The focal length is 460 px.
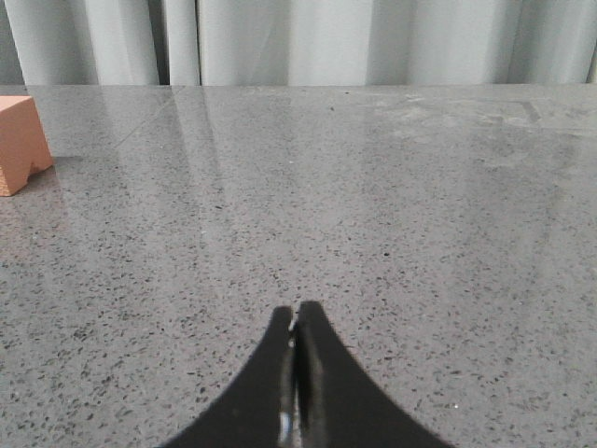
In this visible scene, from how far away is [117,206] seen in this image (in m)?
0.334

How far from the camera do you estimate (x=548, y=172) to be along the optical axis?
1.231 ft

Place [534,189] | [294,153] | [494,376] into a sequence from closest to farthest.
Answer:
[494,376]
[534,189]
[294,153]

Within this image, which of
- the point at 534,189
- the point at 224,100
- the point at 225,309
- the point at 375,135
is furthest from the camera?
the point at 224,100

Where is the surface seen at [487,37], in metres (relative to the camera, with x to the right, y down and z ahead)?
(0.250, -0.228, 0.603)

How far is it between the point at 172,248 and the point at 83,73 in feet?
1.717

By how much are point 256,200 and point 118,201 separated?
10.2 centimetres

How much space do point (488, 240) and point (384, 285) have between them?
0.083 metres

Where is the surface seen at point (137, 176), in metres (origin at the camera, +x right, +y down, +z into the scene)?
(-0.129, -0.030, 0.378)

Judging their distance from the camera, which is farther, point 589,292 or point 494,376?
point 589,292

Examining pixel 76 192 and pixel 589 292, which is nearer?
pixel 589 292

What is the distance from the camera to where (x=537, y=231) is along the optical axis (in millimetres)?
295

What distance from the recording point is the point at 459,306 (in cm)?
23.2

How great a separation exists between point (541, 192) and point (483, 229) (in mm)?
80

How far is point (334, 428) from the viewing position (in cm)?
6.4

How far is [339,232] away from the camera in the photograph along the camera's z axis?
0.296m

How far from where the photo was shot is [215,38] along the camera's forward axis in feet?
2.023

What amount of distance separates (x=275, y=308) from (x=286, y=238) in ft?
0.223

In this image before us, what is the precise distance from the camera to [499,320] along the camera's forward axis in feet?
0.734

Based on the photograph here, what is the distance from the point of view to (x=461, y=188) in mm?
352

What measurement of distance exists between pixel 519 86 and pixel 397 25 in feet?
0.592

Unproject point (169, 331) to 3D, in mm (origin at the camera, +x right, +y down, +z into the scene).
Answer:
(-60, 57, 220)

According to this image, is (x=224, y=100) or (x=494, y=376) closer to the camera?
(x=494, y=376)
